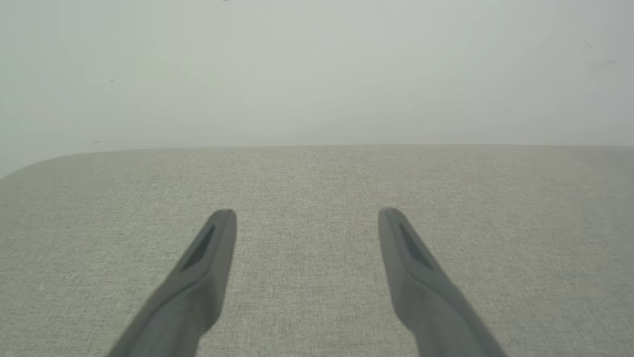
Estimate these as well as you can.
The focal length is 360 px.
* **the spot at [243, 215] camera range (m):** 0.33
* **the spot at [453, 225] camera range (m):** 0.31
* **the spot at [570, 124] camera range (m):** 0.67
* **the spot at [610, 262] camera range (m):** 0.26
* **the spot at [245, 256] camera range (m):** 0.28
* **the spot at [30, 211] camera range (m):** 0.35
